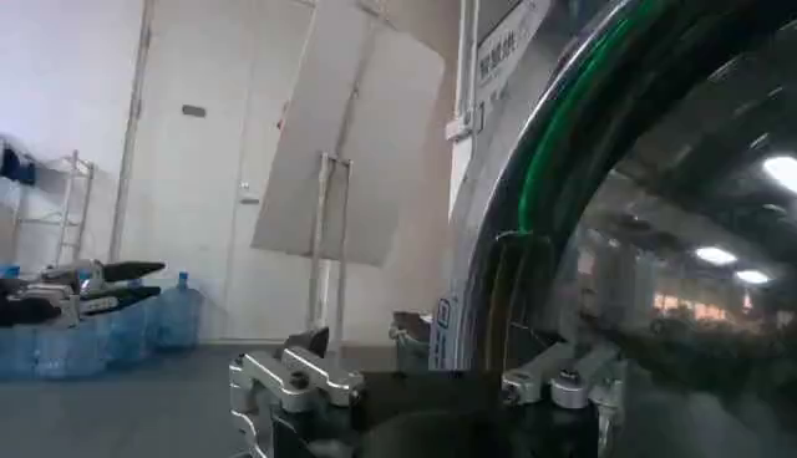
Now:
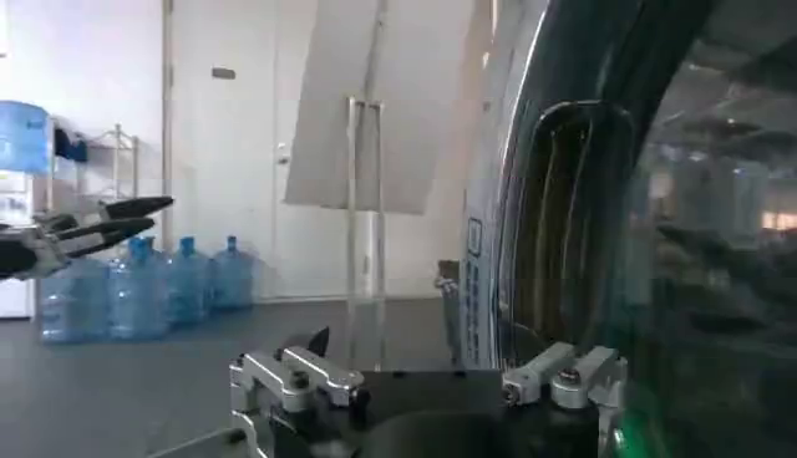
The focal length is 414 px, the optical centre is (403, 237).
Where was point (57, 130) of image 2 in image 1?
[7, 149]
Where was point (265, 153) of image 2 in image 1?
[227, 192]
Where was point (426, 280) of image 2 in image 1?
[381, 330]
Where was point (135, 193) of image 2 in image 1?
[83, 222]
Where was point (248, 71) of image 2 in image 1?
[219, 112]
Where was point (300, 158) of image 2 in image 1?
[271, 206]
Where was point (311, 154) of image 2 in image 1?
[282, 203]
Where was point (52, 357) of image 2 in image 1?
out of view
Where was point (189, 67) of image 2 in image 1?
[159, 102]
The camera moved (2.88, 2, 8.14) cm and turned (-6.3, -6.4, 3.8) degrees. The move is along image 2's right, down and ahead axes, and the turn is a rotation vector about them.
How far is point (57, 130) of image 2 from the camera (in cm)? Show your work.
In image 1: (7, 149)
Lens distortion: small
Corrected for the turn = (7, 149) rotated by (6.3, 6.4, -3.8) degrees = (73, 134)
Shift in x = 73 − 57 = 16 px
Pixels from centre = 73 − 403 = -330 px
Depth = (focal length × move right − pixels from centre × move ahead) ÷ shift = (414 × 2.88 − (-330) × 8.14) ÷ 16 = (1192.32 − (-2686.2)) ÷ 16 = 3878.52 ÷ 16 = 242.4 cm
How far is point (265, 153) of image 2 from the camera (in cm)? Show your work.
In image 1: (227, 192)
Lens distortion: small
Corrected for the turn = (227, 192) rotated by (6.3, 6.4, -3.8) degrees = (273, 158)
Shift in x = 273 − 265 = 8 px, too small to triangulate
Depth by eye ≈ 286.3 cm
